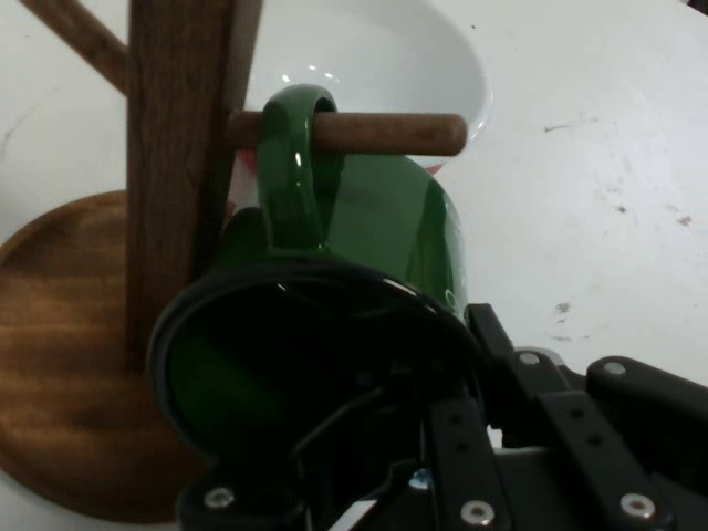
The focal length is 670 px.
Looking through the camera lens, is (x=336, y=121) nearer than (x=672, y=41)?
Yes

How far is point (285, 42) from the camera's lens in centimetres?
36.6

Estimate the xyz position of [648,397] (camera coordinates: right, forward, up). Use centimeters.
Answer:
(5.9, 13.6, -2.7)

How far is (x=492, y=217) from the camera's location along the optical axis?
0.389 metres

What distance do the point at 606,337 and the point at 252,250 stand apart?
26.9cm

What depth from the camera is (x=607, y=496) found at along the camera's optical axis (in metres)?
0.095

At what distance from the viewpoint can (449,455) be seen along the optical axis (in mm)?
109

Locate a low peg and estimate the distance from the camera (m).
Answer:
(387, 132), 0.147 m

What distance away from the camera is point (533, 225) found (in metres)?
0.396

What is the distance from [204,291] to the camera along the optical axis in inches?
5.72

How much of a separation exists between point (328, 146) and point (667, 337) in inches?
11.50

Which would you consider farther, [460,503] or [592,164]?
[592,164]

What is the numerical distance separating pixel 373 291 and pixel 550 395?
4.1 cm

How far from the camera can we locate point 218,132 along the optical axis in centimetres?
15.1

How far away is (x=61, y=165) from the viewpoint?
317 mm

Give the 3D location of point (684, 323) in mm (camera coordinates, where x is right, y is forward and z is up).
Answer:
(189, 389, -34)

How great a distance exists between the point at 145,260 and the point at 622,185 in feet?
1.154

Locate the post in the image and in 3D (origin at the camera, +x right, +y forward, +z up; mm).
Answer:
[183,143], at (-38, 151, 27)

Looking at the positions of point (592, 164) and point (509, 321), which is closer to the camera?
point (509, 321)
